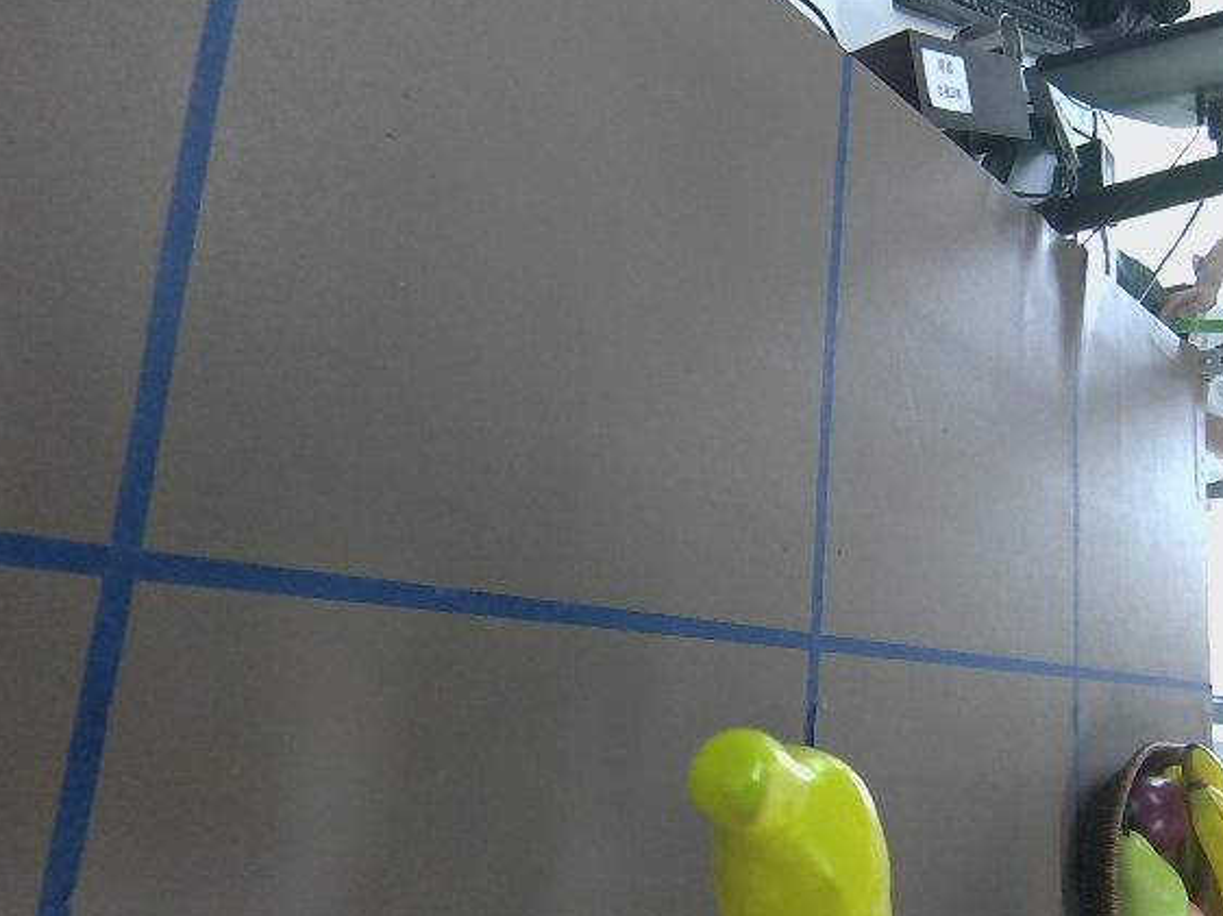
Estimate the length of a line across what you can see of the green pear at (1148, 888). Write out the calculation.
Actual size ≈ 5.2 cm
Endpoints: (1120, 889), (1183, 887)
Size in pixels = sqrt((1183 - 1120)^2 + (889 - 887)^2) = 63 px
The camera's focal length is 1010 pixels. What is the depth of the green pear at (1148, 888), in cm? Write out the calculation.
Distance from the camera = focal length * actual size / size in pixels = 1010 * 5.2 / 63 = 83.4 cm
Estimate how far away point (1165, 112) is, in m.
1.012
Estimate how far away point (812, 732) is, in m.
0.597
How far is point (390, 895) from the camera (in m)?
0.389
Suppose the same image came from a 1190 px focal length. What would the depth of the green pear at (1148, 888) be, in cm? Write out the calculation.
Distance from the camera = focal length * actual size / size in pixels = 1190 * 5.2 / 63 = 98.2 cm
